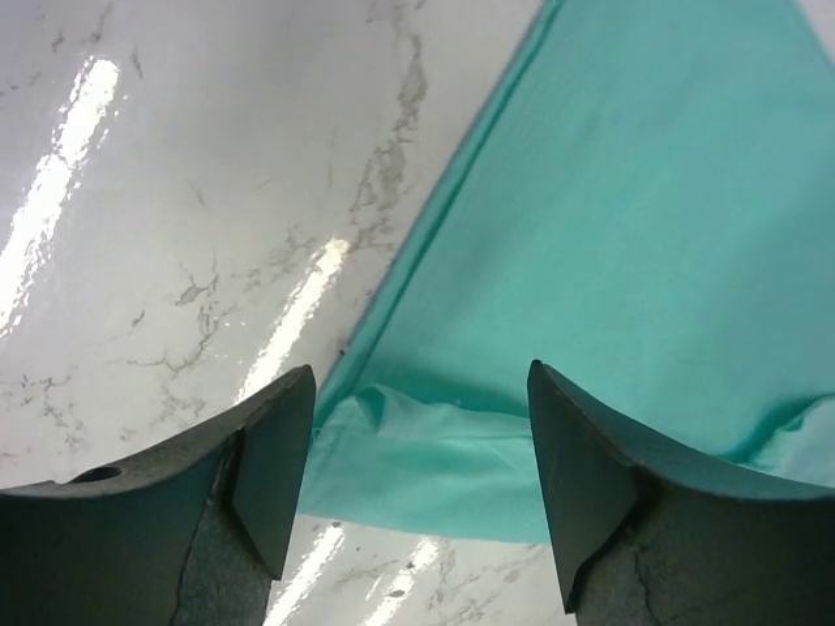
the teal cloth @ (x=624, y=228) z distance from camera = 27.6 cm
lateral gap to the teal cloth @ (x=624, y=228) = 11.0 cm right
